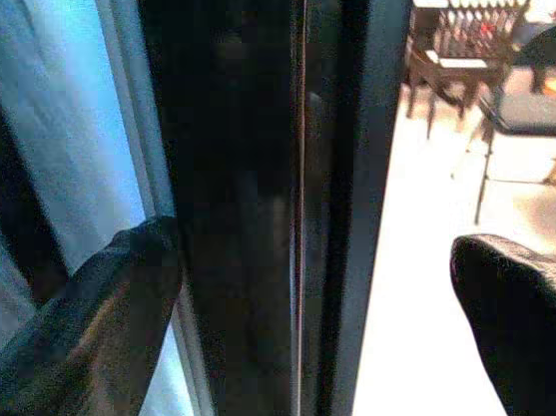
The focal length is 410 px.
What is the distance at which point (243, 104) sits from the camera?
0.080 metres

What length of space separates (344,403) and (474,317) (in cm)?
7.6

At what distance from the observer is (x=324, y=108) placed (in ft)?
0.277

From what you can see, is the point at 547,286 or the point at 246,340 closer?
the point at 547,286

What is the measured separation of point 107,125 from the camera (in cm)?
9.5

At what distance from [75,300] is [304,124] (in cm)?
5.3

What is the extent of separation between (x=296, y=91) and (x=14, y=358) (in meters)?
0.065

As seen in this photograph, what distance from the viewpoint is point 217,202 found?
0.092 m

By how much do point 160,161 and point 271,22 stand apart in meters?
0.036

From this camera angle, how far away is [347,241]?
10.3 cm

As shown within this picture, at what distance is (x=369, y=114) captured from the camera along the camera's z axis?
0.281 ft

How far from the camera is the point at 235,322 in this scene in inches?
4.44

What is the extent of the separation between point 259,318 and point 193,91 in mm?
64

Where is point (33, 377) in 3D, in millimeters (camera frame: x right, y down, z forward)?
(-33, 23, 55)

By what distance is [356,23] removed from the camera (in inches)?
3.02

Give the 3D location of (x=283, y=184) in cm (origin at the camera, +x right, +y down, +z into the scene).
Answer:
(0.1, -0.5, 9.1)

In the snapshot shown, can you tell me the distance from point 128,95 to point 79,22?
18mm

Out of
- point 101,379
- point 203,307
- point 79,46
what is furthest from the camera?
point 203,307

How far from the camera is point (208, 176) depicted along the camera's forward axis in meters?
0.088

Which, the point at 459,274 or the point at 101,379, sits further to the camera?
the point at 459,274

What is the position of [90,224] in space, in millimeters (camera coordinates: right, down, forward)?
(-50, 4, 108)

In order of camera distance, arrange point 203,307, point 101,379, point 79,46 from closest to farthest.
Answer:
point 101,379 → point 79,46 → point 203,307
